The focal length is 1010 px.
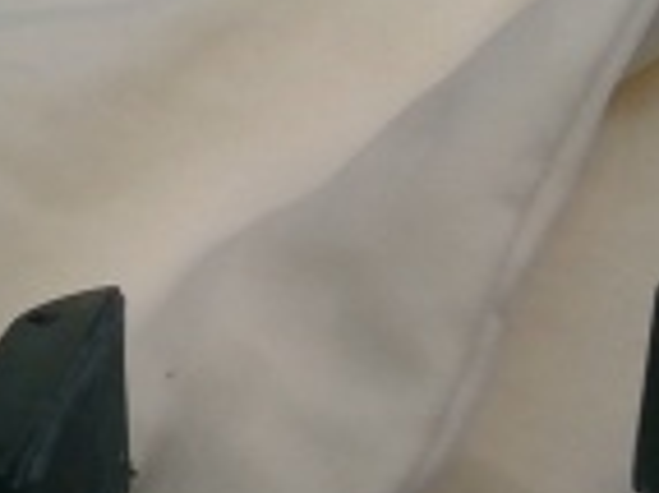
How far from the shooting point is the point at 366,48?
0.592 ft

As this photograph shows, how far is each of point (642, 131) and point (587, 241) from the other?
25mm

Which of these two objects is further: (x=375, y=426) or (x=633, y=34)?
(x=633, y=34)

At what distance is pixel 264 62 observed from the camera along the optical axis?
0.178m

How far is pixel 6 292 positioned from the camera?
0.148 m

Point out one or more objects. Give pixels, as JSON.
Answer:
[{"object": "garment", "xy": [241, 214]}]

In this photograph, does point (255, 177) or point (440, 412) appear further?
point (255, 177)

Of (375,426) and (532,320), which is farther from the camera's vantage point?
(532,320)

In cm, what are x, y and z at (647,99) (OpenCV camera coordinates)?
(5.5, -2.5, 17.7)

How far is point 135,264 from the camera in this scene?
0.154 m

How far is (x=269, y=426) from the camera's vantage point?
11.2 centimetres

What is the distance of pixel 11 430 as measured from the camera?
0.072m

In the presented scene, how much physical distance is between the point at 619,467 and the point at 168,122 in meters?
0.091

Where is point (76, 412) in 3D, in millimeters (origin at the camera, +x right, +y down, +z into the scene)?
(-20, 13, 79)

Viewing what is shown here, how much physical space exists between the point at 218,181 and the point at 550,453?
0.068 meters

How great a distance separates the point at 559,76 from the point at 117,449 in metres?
0.083

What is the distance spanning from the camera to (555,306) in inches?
6.14

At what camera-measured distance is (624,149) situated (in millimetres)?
172
